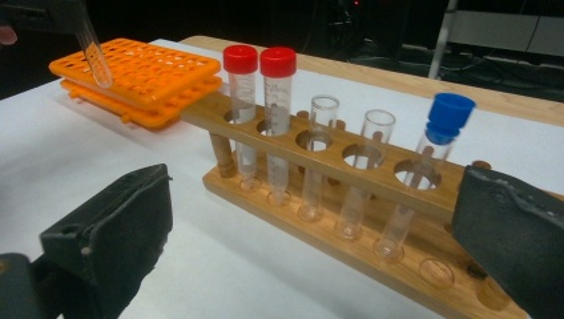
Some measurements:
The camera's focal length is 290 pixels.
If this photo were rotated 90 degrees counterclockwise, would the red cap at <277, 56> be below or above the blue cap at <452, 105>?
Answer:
below
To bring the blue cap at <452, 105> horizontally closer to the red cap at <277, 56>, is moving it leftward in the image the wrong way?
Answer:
no
